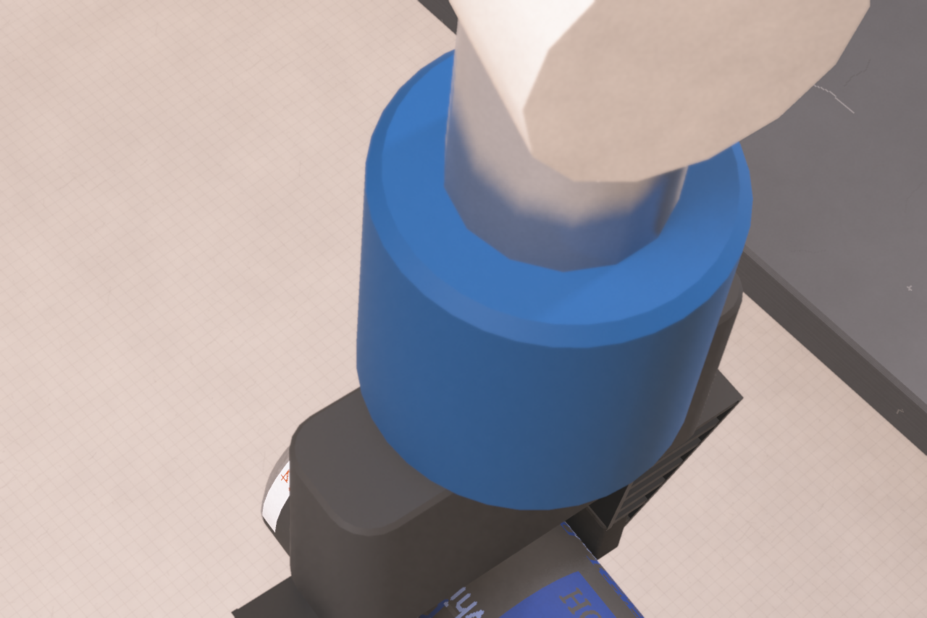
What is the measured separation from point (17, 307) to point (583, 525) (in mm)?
1380

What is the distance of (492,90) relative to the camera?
1.083 ft

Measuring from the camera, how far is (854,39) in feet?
3.088

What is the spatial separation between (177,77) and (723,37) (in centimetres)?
174.6

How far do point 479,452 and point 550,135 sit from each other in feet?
0.360

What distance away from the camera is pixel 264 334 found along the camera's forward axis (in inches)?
72.72

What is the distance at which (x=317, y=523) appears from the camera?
1.392ft

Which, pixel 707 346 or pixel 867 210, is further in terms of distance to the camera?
pixel 867 210

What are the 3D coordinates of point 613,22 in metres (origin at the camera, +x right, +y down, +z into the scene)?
(0.021, -0.041, 0.284)

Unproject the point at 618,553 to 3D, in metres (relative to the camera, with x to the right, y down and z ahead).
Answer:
(0.135, 0.213, 1.745)

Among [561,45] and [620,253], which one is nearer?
[561,45]

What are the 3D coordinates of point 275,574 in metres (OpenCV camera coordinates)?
(-0.161, 0.228, 1.719)

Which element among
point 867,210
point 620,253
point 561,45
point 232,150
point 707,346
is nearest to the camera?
point 561,45

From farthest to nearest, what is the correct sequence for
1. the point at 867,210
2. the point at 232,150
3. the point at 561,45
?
1. the point at 232,150
2. the point at 867,210
3. the point at 561,45

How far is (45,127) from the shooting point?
6.437ft

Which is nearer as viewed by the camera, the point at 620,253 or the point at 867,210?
the point at 620,253

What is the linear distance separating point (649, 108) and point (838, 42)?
0.033 m

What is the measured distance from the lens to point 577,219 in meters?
0.349

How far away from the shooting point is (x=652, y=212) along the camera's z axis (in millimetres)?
357

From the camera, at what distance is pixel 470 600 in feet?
1.682

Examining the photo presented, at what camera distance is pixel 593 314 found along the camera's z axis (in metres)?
0.358

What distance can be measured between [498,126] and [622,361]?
0.055m

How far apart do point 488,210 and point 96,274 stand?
1.556 metres
